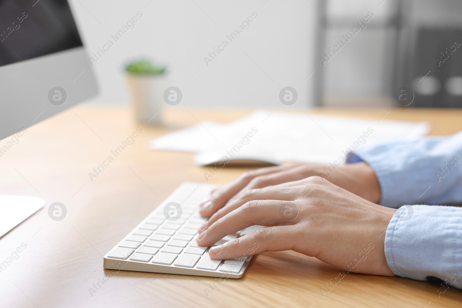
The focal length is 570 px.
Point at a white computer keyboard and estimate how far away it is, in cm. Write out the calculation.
Position in the image: (173, 240)
Endpoints: (104, 256), (237, 236)
Size in the image = sqrt((237 - 104)^2 + (256 - 236)^2) = 134 px
Actual size ≈ 11.7 cm
Distance = focal length * actual size / size in the image = 570 * 11.7 / 134 = 49.8 cm
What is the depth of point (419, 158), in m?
0.622
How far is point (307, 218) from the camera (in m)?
0.494
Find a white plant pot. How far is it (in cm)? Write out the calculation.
Position in the image: (146, 97)
Endpoints: (142, 74), (152, 124)
Size in the image = sqrt((152 - 142)^2 + (124 - 74)^2) = 51 px
Actual size ≈ 8.4 cm
Distance = focal length * actual size / size in the image = 570 * 8.4 / 51 = 93.9 cm
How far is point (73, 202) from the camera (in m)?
0.604
